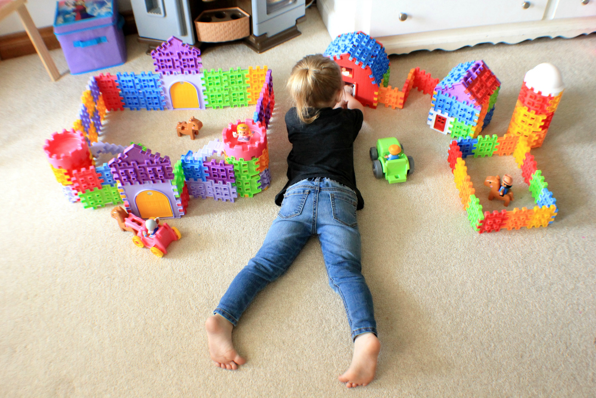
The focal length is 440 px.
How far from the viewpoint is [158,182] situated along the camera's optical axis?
4.82 feet

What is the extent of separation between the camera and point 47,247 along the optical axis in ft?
4.94

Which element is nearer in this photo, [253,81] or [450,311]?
[450,311]

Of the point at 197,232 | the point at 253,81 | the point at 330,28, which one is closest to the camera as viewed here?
the point at 197,232

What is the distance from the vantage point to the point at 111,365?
4.00 ft

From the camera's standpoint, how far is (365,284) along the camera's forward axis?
51.2 inches

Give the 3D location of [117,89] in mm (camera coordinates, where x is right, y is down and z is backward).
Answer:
(-798, -481, -1954)

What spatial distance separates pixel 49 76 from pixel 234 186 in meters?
1.33

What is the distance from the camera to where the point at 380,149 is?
1.70 m

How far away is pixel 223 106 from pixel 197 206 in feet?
1.95

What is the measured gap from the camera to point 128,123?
6.43 ft

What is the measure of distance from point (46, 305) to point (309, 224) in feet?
2.77

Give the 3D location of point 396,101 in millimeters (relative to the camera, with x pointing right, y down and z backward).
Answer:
(437, -433, -1975)

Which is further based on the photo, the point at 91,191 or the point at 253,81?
the point at 253,81

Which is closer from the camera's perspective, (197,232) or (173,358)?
(173,358)

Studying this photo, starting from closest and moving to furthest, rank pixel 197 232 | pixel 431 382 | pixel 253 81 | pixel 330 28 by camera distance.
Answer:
pixel 431 382 < pixel 197 232 < pixel 253 81 < pixel 330 28

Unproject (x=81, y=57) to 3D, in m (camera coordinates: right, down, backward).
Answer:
(-1.07, -0.70, -2.19)

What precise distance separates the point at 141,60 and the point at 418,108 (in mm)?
1429

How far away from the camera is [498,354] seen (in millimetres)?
1215

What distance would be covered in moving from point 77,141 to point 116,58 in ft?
2.78

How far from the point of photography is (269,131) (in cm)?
191

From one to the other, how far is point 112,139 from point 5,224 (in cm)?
53

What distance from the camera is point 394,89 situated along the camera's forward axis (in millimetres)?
1950
